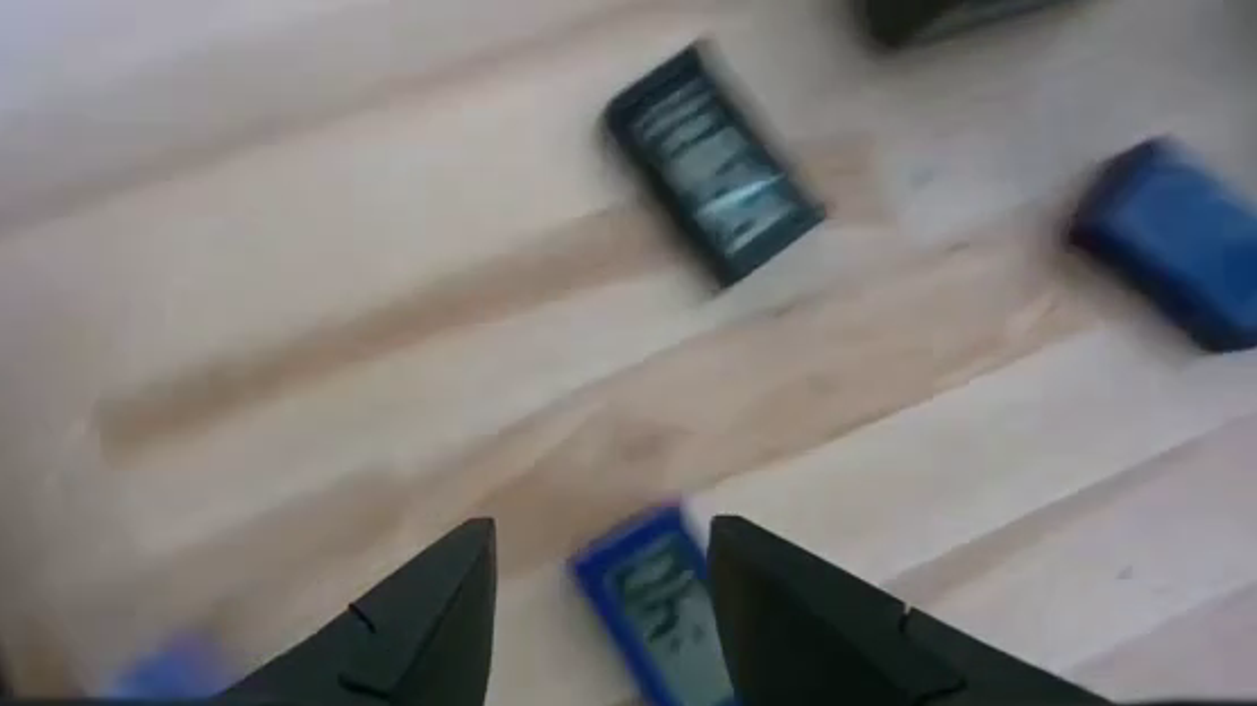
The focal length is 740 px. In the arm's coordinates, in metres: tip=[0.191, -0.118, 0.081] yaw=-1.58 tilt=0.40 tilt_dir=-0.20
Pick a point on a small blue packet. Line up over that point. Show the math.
Small blue packet: pixel (662, 634)
Where the gripper would land: (552, 500)
Error right in the image ≈ 0.028 m
Error up in the image ≈ -0.035 m
Image right, in the arm's axes = (cos(yaw), sin(yaw)) = (cos(-1.58), sin(-1.58)) = (-0.009, -1.000)
Image up, in the arm's axes = (-sin(yaw), cos(yaw)) = (1.000, -0.009)
Move = error right · image right + error up · image up = 0.028 · (-0.009, -1.000) + (-0.035) · (1.000, -0.009) = (-0.035, -0.028) m
Target = tip + move = (0.191, -0.118) + (-0.035, -0.028) = (0.156, -0.146) m
Length of the move = √((-0.035)² + (-0.028)²) = 0.045 m
Lined up to begin with (within 0.02 m)? 0.045 ≥ 0.02, so no
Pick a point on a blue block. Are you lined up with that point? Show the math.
Blue block: pixel (1169, 209)
Where the gripper would land: (552, 500)
Error right in the image ≈ 0.178 m
Error up in the image ≈ 0.083 m
Image right, in the arm's axes = (cos(yaw), sin(yaw)) = (cos(-1.58), sin(-1.58)) = (-0.009, -1.000)
Image up, in the arm's axes = (-sin(yaw), cos(yaw)) = (1.000, -0.009)
Move = error right · image right + error up · image up = 0.178 · (-0.009, -1.000) + 0.083 · (1.000, -0.009) = (0.081, -0.179) m
Target = tip + move = (0.191, -0.118) + (0.081, -0.179) = (0.272, -0.297) m
Length of the move = √(0.081² + (-0.179)²) = 0.196 m
Lined up (within 0.02 m)? 0.196 ≥ 0.02, so no
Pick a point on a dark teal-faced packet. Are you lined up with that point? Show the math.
Dark teal-faced packet: pixel (714, 164)
Where the gripper would land: (552, 500)
Error right in the image ≈ 0.044 m
Error up in the image ≈ 0.092 m
Image right, in the arm's axes = (cos(yaw), sin(yaw)) = (cos(-1.58), sin(-1.58)) = (-0.009, -1.000)
Image up, in the arm's axes = (-sin(yaw), cos(yaw)) = (1.000, -0.009)
Move = error right · image right + error up · image up = 0.044 · (-0.009, -1.000) + 0.092 · (1.000, -0.009) = (0.092, -0.045) m
Target = tip + move = (0.191, -0.118) + (0.092, -0.045) = (0.283, -0.163) m
Length of the move = √(0.092² + (-0.045)²) = 0.102 m
Lined up (within 0.02 m)? 0.102 ≥ 0.02, so no
